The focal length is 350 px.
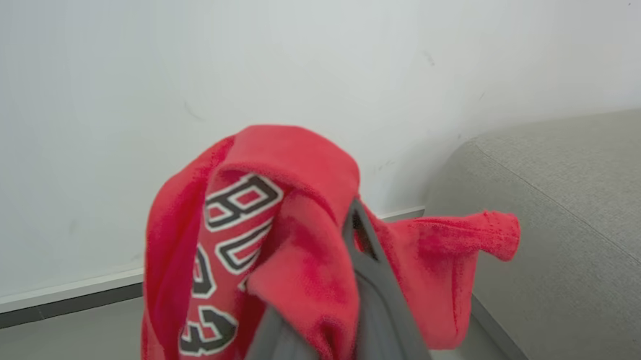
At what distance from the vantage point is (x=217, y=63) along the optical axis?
1.727 ft

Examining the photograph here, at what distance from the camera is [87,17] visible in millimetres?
439

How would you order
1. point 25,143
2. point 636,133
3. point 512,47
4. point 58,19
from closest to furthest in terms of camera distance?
point 58,19, point 25,143, point 636,133, point 512,47

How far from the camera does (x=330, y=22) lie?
556 millimetres

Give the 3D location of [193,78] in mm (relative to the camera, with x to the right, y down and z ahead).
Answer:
(-189, -152, 526)

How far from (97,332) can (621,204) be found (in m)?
0.857

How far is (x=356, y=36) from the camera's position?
1.919ft

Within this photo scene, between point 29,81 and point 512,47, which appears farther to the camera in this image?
point 512,47

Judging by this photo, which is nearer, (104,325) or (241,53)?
(241,53)

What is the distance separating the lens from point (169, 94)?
525 millimetres

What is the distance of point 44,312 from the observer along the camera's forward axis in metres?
0.631

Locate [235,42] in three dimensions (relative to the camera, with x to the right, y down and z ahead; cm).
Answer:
(-12.5, -20.3, 52.1)

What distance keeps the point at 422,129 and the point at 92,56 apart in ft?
1.958

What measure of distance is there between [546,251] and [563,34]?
21.56 inches

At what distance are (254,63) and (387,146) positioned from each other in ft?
1.079

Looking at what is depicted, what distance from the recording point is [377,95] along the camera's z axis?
0.661 meters

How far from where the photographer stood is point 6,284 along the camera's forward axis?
23.06 inches

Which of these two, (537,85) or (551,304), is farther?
(537,85)

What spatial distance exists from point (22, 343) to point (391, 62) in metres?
0.820

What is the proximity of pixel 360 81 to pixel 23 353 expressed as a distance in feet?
2.456

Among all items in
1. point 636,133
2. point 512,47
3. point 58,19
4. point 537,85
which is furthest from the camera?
point 537,85

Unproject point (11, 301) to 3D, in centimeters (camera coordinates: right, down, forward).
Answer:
(-53.2, 21.1, 59.3)

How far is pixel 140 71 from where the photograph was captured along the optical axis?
0.495m
